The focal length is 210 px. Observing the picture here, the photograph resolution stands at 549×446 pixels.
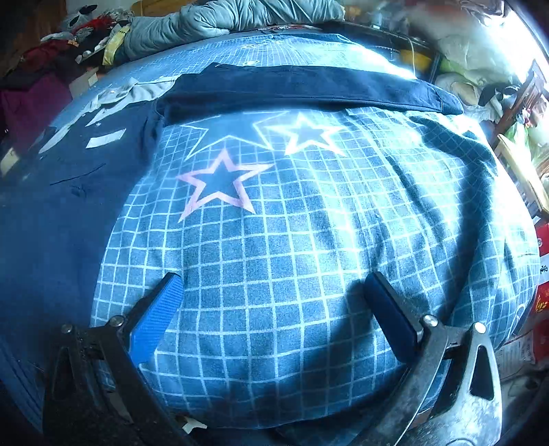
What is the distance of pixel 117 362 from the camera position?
1.54 inches

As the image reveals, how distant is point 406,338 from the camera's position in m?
0.056

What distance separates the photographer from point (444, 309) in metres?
0.088

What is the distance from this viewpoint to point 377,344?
0.276 feet

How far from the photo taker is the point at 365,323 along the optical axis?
9.1cm

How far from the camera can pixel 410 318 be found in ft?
0.195

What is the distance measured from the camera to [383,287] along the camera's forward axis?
0.272 feet

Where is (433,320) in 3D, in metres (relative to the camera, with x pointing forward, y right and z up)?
(0.055, 0.060, -0.036)

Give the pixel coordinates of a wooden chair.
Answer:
(525, 164)

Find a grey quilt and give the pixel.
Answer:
(219, 17)

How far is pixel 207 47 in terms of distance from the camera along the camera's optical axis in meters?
0.618

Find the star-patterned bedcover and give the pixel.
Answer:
[308,240]
